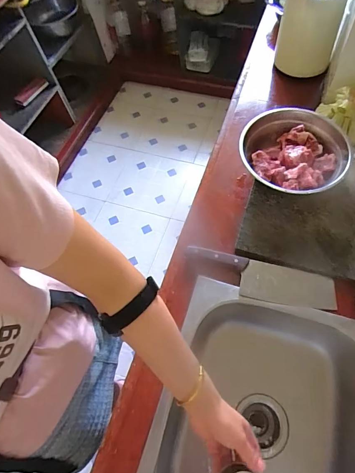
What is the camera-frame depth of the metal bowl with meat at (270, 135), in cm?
67.9
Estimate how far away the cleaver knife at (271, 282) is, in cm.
59.7
